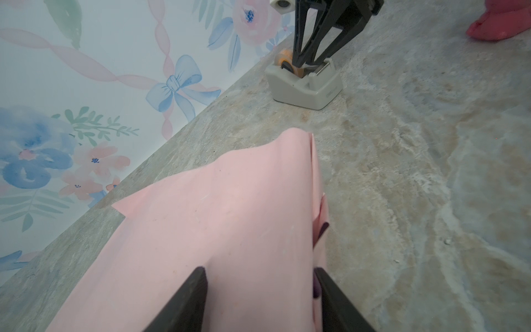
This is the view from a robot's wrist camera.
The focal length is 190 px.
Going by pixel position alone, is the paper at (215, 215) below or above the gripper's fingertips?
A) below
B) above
B)
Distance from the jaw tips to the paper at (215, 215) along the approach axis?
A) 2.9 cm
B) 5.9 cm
A)
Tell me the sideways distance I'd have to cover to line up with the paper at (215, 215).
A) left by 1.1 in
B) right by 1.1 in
A)
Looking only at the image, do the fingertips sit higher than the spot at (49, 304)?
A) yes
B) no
A)
